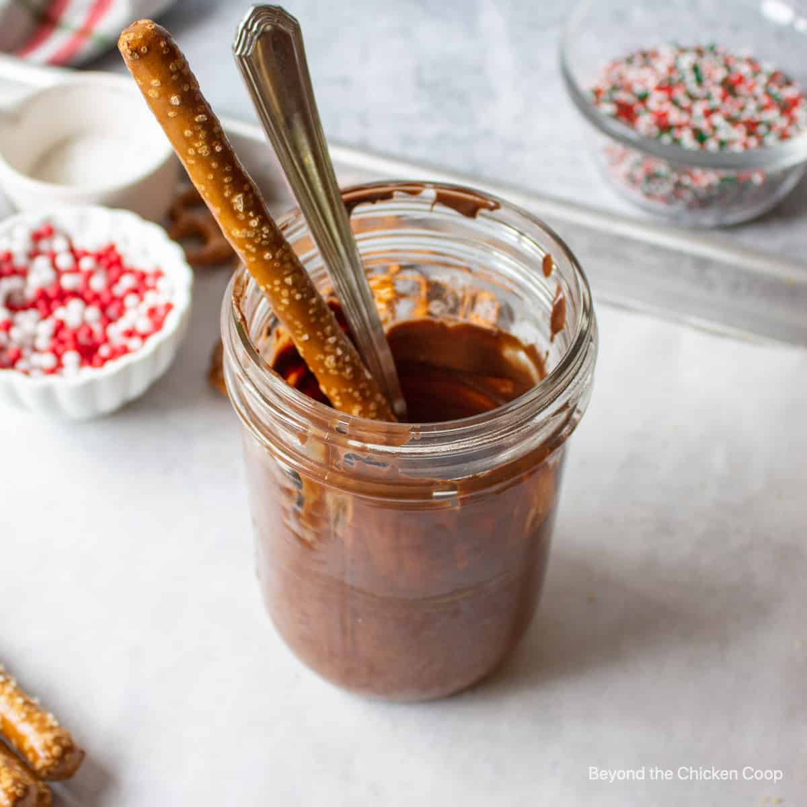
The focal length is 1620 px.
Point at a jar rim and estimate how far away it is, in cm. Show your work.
Location: (441, 428)
Edge pixels: (228, 351), (593, 328)
Size in pixels = √((593 − 228)² + (351 − 328)²) = 366 px
Real size ≈ 8.3 cm
Depth = focal length × real size / size in pixels = 1620 × 8.3 / 366 = 36.7 cm
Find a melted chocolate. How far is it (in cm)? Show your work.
Location: (439, 368)
Edge pixels: (272, 363), (543, 370)
Size in pixels = √((543 − 272)² + (370 − 363)²) = 271 px
Real size ≈ 7.1 cm
Depth = focal length × real size / size in pixels = 1620 × 7.1 / 271 = 42.4 cm
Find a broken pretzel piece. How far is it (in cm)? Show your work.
Location: (198, 230)
Edge pixels: (177, 195), (218, 265)
Size in pixels = √((218 − 177)² + (265 − 195)²) = 81 px
Real size ≈ 2.8 cm
Depth = focal length × real size / size in pixels = 1620 × 2.8 / 81 = 56.0 cm
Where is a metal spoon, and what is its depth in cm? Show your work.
Location: (313, 173)
Edge pixels: (255, 5), (400, 419)
Size in pixels = √((400 − 255)² + (419 − 5)²) = 439 px
Real size ≈ 9.4 cm
Depth = focal length × real size / size in pixels = 1620 × 9.4 / 439 = 34.7 cm
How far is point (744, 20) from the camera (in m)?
0.663
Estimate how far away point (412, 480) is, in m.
0.365
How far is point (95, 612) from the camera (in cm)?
46.4
